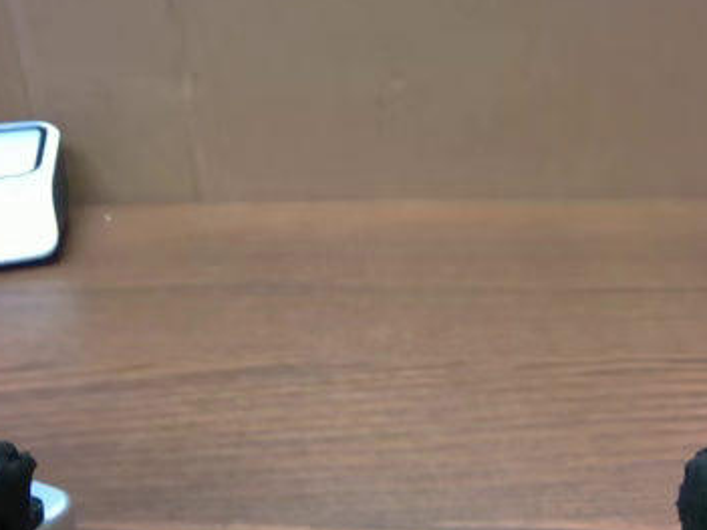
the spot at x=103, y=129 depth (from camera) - 24.3 in
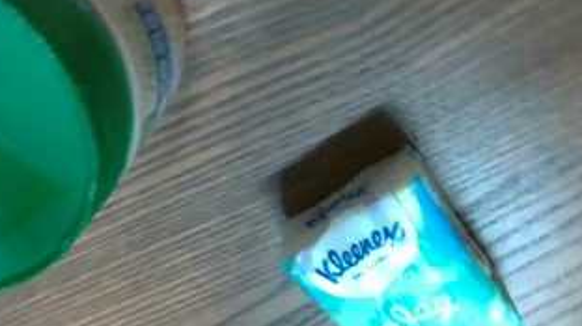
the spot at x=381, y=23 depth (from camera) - 7.1 in
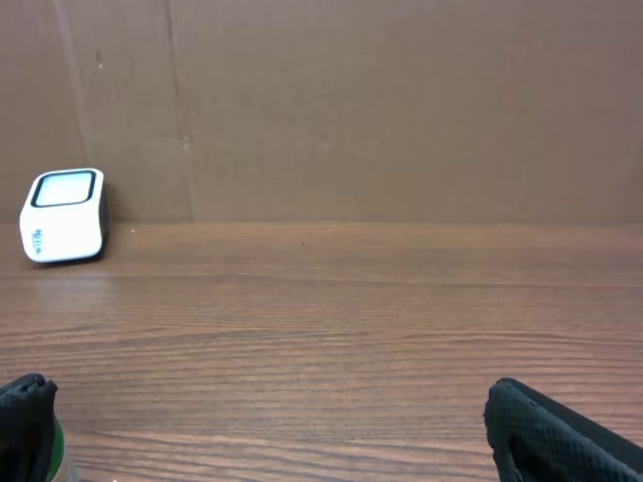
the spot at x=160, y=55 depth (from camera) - 21.1 in
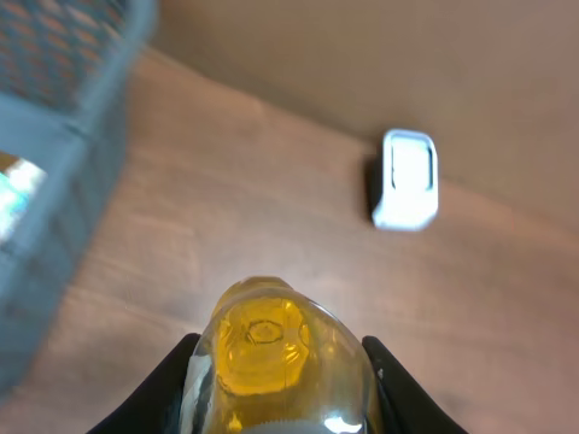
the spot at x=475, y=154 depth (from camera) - 25.5 in
